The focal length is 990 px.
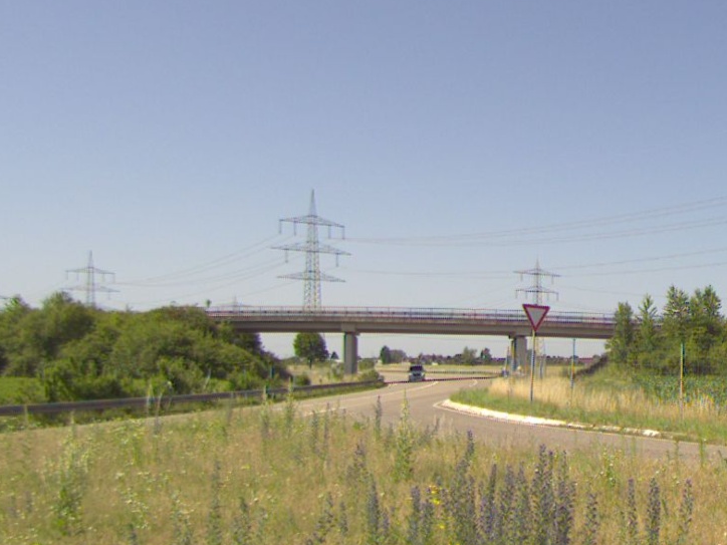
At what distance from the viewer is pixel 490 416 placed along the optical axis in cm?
2516

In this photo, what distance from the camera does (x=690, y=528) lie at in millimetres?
5998

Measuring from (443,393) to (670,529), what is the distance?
28.8 m

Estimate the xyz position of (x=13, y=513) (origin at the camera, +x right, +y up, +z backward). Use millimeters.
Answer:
(-2397, -1663, -7615)

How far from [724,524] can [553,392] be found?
20.8 metres

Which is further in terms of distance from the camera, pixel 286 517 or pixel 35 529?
pixel 286 517

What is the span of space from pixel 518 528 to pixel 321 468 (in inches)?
186

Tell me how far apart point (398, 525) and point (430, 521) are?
1.08 ft

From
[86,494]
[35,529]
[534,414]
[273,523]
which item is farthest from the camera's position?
[534,414]

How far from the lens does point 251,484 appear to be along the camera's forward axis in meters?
9.43

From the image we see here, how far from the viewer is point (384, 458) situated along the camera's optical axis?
11059 millimetres

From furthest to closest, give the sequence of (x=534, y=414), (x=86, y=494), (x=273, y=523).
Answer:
(x=534, y=414) > (x=86, y=494) > (x=273, y=523)

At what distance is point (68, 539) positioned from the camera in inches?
290

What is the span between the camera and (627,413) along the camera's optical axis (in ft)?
72.0

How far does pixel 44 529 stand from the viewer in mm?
7327

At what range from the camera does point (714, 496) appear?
27.4ft

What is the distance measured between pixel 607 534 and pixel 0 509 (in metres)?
4.74

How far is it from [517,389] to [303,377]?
43.6 meters

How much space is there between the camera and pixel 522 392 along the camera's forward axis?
97.4 ft

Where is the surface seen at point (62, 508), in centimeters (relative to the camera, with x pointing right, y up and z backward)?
(-208, -164, -762)

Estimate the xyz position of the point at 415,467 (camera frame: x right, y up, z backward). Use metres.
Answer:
(0.55, -1.95, -10.35)

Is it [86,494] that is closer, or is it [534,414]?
[86,494]
